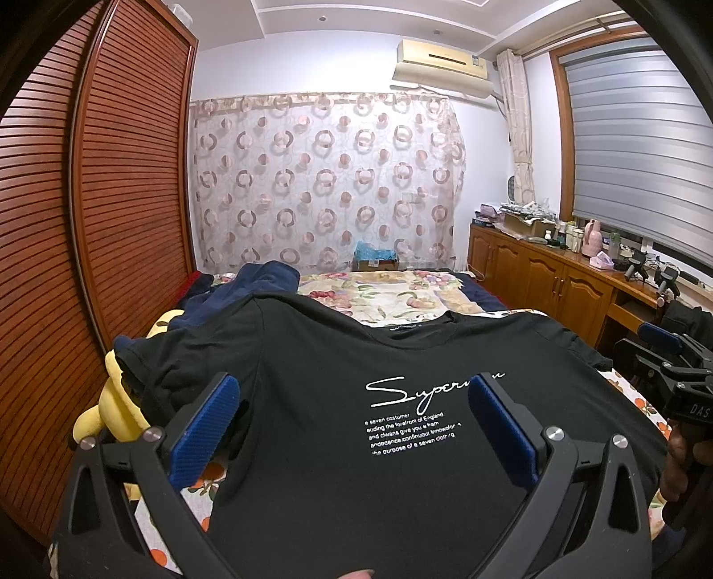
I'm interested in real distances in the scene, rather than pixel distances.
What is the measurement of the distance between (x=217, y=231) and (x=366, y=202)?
4.111 ft

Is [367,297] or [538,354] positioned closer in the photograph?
[538,354]

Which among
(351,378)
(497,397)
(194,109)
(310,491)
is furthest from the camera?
(194,109)

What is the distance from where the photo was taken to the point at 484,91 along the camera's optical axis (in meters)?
1.662

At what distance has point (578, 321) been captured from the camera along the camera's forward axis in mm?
1124

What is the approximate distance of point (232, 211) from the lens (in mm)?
1991

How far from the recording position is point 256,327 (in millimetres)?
315

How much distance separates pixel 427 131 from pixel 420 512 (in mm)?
2390

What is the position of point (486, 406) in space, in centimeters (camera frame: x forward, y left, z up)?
(8.9, -5.0, -4.2)

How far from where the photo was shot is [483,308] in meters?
1.170

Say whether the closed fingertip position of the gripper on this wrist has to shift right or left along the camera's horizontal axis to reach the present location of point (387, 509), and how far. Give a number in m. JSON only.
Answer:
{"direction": "right", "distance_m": 0.029}

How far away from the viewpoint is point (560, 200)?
1.548 m

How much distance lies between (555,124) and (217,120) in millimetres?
2675

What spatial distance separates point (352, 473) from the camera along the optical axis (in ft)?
0.711

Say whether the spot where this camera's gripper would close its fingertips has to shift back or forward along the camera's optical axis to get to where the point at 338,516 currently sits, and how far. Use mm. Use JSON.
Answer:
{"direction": "forward", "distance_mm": 41}

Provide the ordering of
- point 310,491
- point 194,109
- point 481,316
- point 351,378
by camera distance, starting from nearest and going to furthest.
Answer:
1. point 310,491
2. point 351,378
3. point 481,316
4. point 194,109

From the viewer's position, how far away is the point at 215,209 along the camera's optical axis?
196.1 centimetres

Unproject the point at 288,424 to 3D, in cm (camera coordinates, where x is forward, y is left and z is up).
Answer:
(25.6, 6.7, -13.3)

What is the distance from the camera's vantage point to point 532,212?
1.588 metres

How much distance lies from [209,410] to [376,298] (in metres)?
1.218

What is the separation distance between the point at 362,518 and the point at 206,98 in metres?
2.620

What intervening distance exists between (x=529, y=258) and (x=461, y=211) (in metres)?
0.863

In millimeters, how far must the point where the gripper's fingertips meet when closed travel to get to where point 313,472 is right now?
158

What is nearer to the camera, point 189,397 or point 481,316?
point 189,397

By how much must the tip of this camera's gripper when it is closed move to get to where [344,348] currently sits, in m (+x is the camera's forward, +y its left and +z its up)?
(0.247, 0.012, -0.038)

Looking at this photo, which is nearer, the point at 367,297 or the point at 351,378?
the point at 351,378

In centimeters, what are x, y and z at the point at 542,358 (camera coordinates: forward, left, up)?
(36.1, -30.8, -10.1)
